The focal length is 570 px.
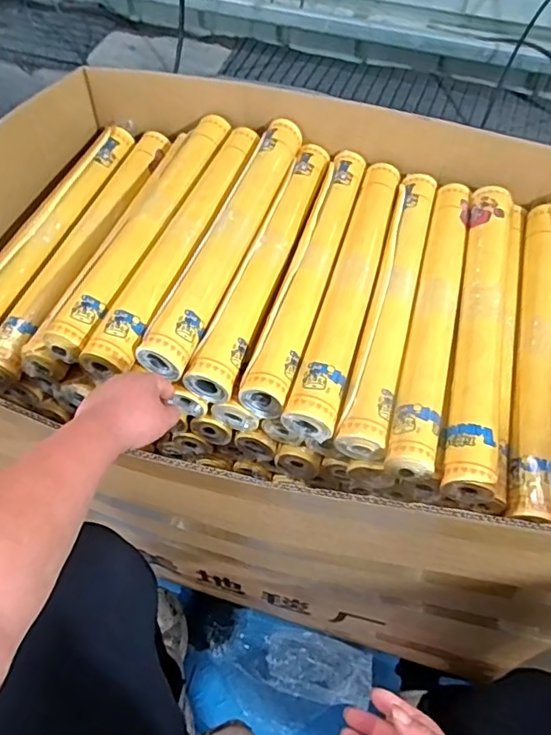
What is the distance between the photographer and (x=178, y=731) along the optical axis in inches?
20.22

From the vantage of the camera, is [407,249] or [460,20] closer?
[407,249]

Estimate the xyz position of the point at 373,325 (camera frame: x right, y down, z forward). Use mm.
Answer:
(129, -56, 752)

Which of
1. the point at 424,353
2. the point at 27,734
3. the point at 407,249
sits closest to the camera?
the point at 27,734

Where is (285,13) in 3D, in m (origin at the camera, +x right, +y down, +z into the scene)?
(0.023, -0.854, 1.371)

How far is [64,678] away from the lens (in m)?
0.47

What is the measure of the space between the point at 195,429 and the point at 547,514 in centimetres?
45.6

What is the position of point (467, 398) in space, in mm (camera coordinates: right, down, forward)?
(235, 38, 695)

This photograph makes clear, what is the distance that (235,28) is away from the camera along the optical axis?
1531 mm

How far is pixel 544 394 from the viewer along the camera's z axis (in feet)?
2.39

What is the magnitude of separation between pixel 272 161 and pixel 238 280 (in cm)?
24.2

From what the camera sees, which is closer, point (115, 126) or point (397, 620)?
point (397, 620)

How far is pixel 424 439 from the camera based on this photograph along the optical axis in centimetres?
64.9

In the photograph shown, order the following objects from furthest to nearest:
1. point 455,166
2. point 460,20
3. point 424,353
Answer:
1. point 460,20
2. point 455,166
3. point 424,353

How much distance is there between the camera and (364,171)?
0.92 m

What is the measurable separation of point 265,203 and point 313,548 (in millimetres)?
504

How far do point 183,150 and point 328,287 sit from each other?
365mm

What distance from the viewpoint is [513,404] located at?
73.8 cm

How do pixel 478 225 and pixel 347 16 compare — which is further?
pixel 347 16

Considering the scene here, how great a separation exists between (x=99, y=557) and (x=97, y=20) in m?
1.56

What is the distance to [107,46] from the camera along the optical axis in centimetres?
153.3

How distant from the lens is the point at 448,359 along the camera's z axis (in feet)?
2.39

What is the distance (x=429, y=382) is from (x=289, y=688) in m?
0.58
